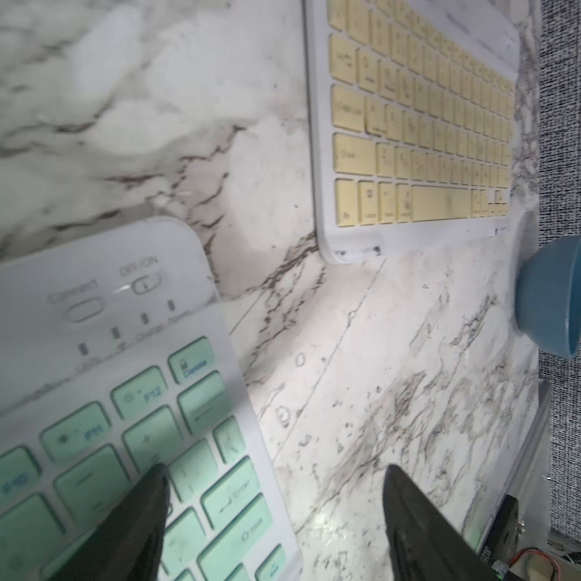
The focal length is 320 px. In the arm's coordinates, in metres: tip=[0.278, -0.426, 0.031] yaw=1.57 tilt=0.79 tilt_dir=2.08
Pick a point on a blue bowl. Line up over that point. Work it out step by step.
Blue bowl: at (554, 273)
Spot straight below the gripper: (235, 453)
Offset right in the picture ≈ 0.348 m
Offset up in the picture ≈ 0.042 m
Picture right, in the arm's axes = (cos(yaw), sin(yaw)) = (cos(1.57), sin(1.57)) = (0.001, 1.000)
Picture up, in the arm's axes = (-sin(yaw), cos(yaw)) = (-1.000, 0.001)
Move = offset right * picture right + offset up * picture up = 0.348 * (0.001, 1.000) + 0.042 * (-1.000, 0.001) = (-0.042, 0.348) m
Goal = tip + move = (0.278, -0.426) + (-0.042, 0.348) = (0.236, -0.078) m
Length of the move = sqrt((-0.042)^2 + 0.348^2) = 0.351 m
Lined up to begin with (within 0.02 m)? 0.351 >= 0.02, so no
